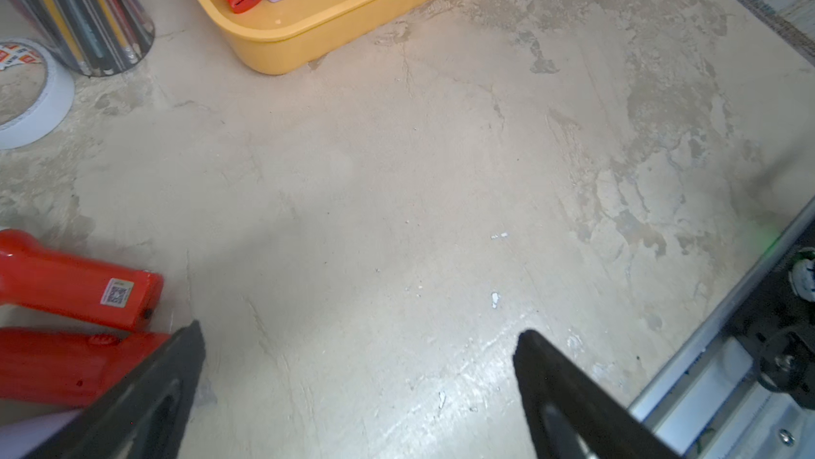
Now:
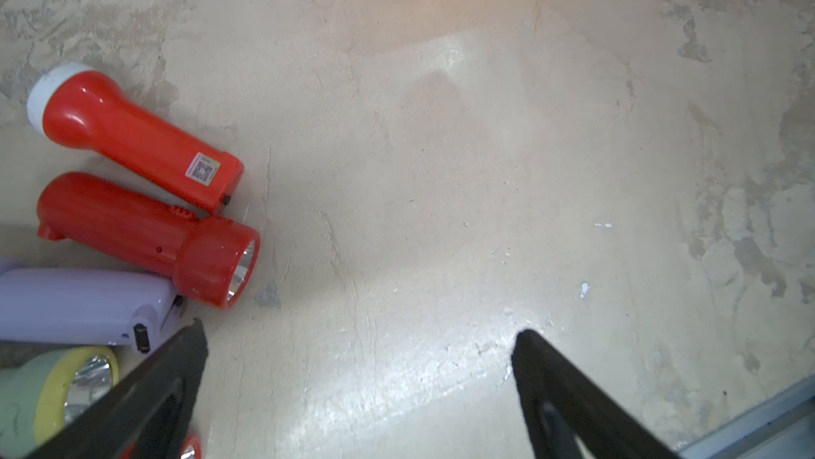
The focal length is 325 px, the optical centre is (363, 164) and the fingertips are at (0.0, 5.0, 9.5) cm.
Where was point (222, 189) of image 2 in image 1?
[139, 305]
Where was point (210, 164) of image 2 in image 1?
[123, 286]
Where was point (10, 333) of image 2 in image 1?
out of view
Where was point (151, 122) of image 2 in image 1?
[64, 261]
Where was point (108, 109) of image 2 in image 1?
[20, 261]
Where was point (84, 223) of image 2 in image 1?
[5, 378]
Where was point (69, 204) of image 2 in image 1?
out of view
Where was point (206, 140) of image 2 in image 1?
[122, 262]
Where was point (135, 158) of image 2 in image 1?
[51, 300]
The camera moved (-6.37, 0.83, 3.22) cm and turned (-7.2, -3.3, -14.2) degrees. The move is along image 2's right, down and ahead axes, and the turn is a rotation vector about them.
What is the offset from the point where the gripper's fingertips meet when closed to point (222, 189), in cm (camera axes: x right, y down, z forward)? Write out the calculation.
Match in image 1: (139, 305)
Lens distortion: small
Without the rotation = (139, 305) rotated by (7.2, 3.3, 14.2) degrees = (152, 203)
Parallax in x = 152 − 222 = -70 px
Pixels from centre = 152 − 363 = -211 px
Depth = (focal length × move right − pixels from centre × move ahead) / parallax = (325 × (-6.37) − (-211) × 3.22) / (-70) = (-2070.25 − (-679.42)) / (-70) = -1390.83 / (-70) = 19.9 cm
Right of the camera = (x − centre x) × depth / focal length = (222 − 363) × 19.9 / 325 = -8.6 cm
Down from the camera = (y − centre y) × depth / focal length = (189 − 164) × 19.9 / 325 = 1.5 cm
From the fingertips = (right, down, depth) − fingertips = (-8.6, 1.5, 19.9) − (0.0, 5.0, 9.5) = (-8.6, -3.5, 10.4) cm
Between the fingers? no
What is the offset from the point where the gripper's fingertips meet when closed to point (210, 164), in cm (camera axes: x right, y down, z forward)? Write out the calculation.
Match in image 1: (123, 286)
Lens distortion: small
Without the rotation = (123, 286) rotated by (7.2, 3.3, 14.2) degrees = (140, 182)
Parallax in x = 140 − 210 = -70 px
Pixels from centre = 140 − 363 = -223 px
Depth = (focal length × move right − pixels from centre × move ahead) / parallax = (325 × (-6.37) − (-223) × 3.22) / (-70) = (-2070.25 − (-718.06)) / (-70) = -1352.19 / (-70) = 19.3 cm
Right of the camera = (x − centre x) × depth / focal length = (210 − 363) × 19.3 / 325 = -9.1 cm
Down from the camera = (y − centre y) × depth / focal length = (164 − 164) × 19.3 / 325 = 0.0 cm
From the fingertips = (right, down, depth) − fingertips = (-9.1, 0.0, 19.3) − (0.0, 5.0, 9.5) = (-9.1, -5.0, 9.8) cm
Between the fingers? no
